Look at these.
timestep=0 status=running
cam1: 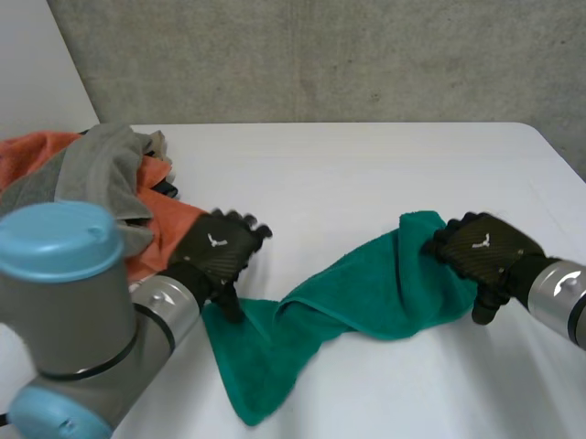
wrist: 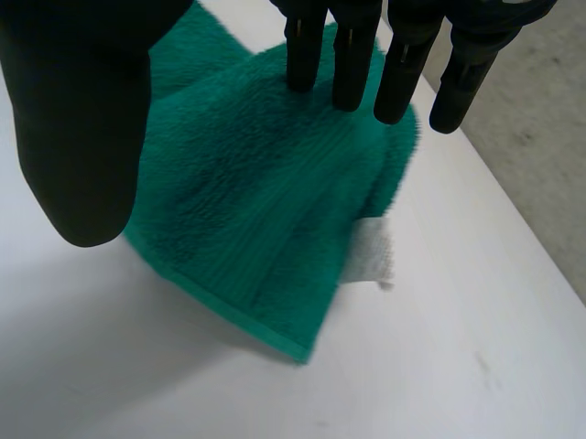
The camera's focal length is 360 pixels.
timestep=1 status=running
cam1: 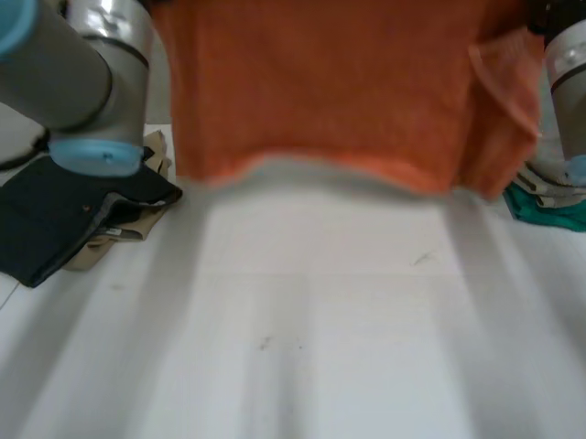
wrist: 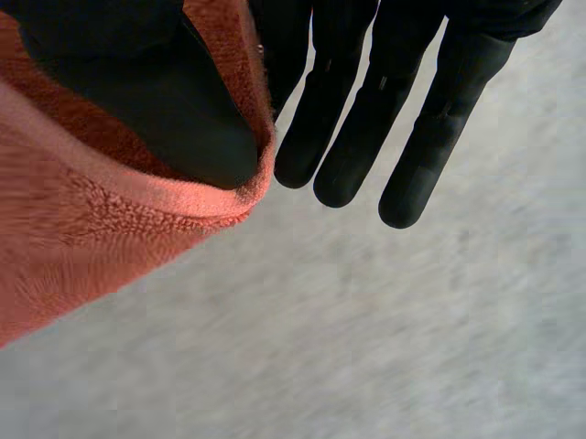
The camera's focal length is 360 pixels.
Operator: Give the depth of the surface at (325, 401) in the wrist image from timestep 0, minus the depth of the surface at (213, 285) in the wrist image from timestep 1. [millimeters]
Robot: -313 millimeters
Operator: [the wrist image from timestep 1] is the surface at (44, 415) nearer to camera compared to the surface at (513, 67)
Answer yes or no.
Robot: yes
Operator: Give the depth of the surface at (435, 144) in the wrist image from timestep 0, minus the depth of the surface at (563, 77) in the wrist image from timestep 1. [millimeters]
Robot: -153 millimeters
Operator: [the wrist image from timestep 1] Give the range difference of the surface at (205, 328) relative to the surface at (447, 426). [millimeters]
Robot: approx. -105 millimeters
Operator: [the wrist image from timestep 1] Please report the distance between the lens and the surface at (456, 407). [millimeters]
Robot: approx. 633 millimeters
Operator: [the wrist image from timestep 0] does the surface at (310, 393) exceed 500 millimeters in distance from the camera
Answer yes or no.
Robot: no
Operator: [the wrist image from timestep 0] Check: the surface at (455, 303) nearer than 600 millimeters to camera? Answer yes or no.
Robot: yes
